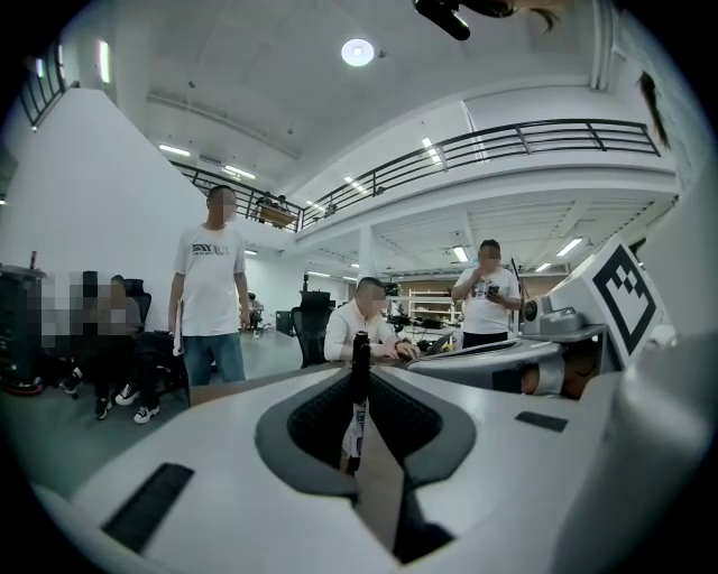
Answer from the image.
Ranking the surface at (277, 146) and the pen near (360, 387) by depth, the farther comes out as the surface at (277, 146).
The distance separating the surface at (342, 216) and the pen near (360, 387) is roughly 3.22m.
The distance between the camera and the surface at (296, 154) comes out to 4.58m.
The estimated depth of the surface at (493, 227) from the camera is 2.59m.
